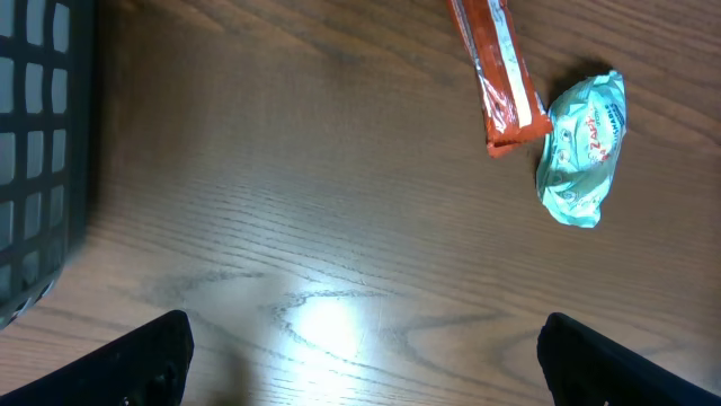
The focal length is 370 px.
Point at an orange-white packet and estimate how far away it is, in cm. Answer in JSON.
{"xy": [516, 117], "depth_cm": 27.3}
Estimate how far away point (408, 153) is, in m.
0.301
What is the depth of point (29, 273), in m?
0.211
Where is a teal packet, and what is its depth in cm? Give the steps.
Location: (581, 150)
Endpoints: (566, 224), (596, 77)
Apparent size = √((596 - 566)² + (224 - 77)²) = 150 px
True size ≈ 11.7 cm
Distance = focal length × true size / apparent size = 370 × 11.7 / 150 = 28.9 cm
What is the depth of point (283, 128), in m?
0.289
